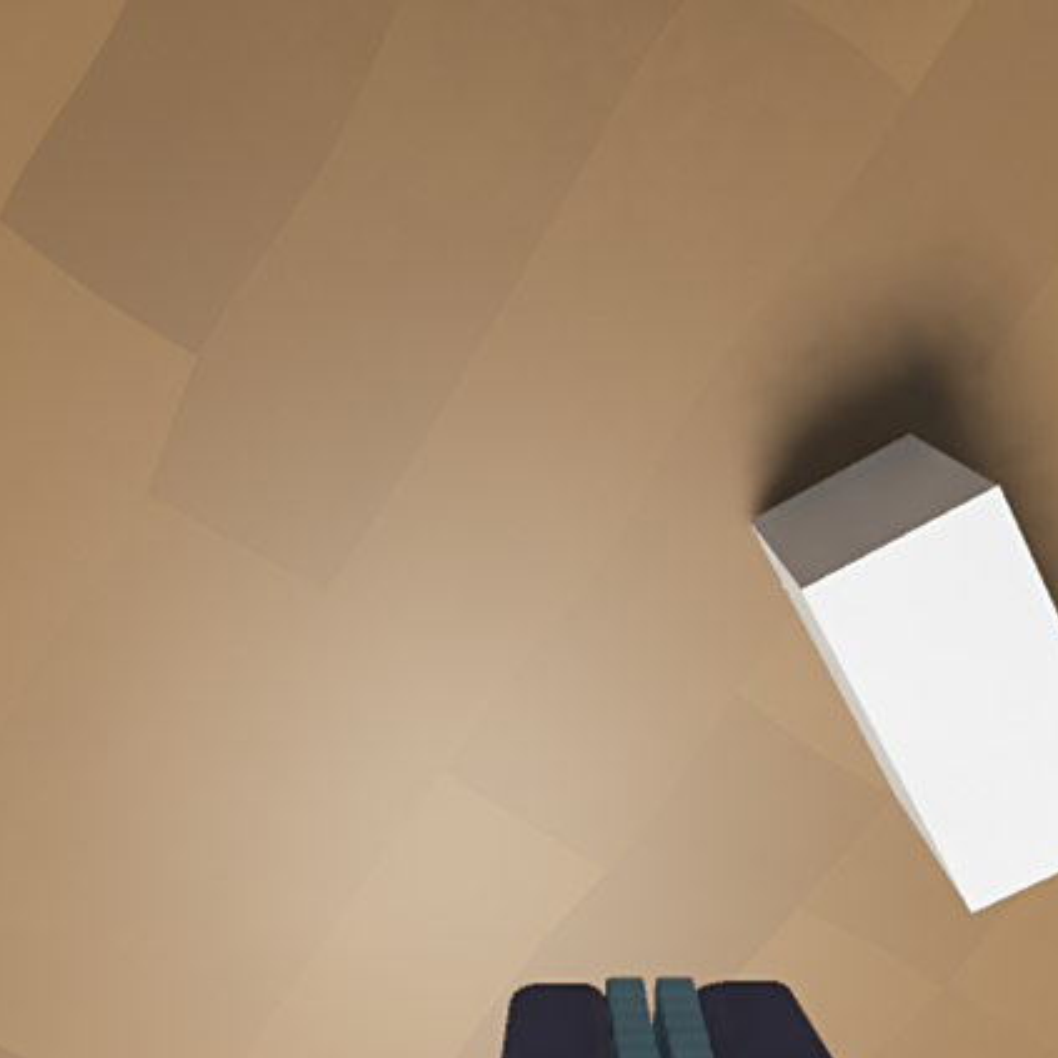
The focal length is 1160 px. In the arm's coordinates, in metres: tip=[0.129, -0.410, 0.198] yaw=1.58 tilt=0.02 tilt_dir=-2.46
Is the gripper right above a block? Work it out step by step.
Block: at (954, 666)
Where the gripper would land: (551, 480)
Offset right in the picture ≈ 0.064 m
Offset up in the picture ≈ -0.021 m
Picture right, in the arm's axes = (cos(yaw), sin(yaw)) = (cos(1.58), sin(1.58)) = (-0.009, 1.000)
Picture up, in the arm's axes = (-sin(yaw), cos(yaw)) = (-1.000, -0.009)
Move = offset right · picture right + offset up · picture up = 0.064 · (-0.009, 1.000) + (-0.021) · (-1.000, -0.009) = (0.020, 0.064) m
Target = tip + move = (0.129, -0.410) + (0.020, 0.064) = (0.149, -0.346) m
Distance to move = √(0.020² + 0.064²) = 0.067 m
Lined up (within 0.02 m)? 0.067 ≥ 0.02, so no
